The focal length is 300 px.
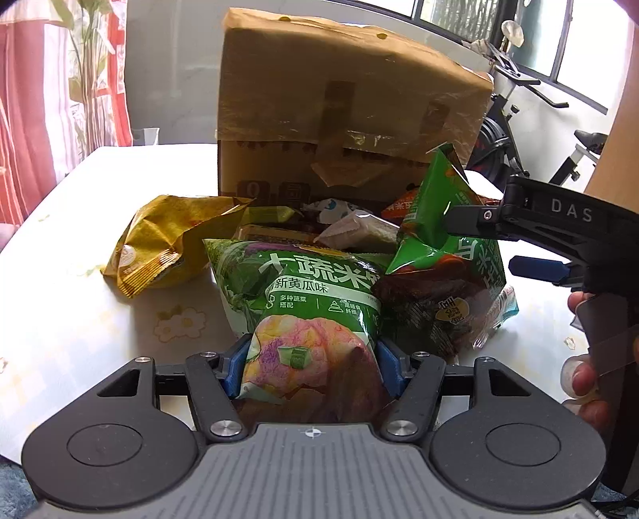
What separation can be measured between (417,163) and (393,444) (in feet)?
1.06

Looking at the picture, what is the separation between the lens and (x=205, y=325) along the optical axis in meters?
0.23

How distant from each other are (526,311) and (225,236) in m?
0.34

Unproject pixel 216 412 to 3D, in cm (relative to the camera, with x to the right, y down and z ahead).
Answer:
(-2.4, 3.6, 6.6)

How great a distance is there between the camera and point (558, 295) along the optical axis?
1.101ft

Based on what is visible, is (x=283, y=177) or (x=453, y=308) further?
(x=283, y=177)

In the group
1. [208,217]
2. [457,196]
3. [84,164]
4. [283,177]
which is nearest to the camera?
[457,196]

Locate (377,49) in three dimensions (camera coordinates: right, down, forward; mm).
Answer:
(58, -205, 219)

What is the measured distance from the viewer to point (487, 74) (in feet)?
0.84

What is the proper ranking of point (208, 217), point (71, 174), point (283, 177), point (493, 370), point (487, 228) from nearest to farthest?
point (493, 370) → point (487, 228) → point (208, 217) → point (283, 177) → point (71, 174)

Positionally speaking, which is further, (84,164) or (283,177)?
(84,164)

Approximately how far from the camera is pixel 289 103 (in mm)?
252

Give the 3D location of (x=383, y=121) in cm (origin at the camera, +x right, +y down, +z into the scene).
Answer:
(7.1, -15.3, 27.5)

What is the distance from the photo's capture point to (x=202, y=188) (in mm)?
385

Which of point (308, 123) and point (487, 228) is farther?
point (308, 123)

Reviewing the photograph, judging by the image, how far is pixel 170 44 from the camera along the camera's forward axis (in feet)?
3.26

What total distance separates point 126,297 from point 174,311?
5.2cm

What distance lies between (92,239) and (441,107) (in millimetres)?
417

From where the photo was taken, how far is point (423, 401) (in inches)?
2.77

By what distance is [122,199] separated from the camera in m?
0.34

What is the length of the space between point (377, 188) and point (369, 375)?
268 millimetres

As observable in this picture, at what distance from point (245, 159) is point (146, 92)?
1.37 meters

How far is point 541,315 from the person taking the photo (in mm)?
298
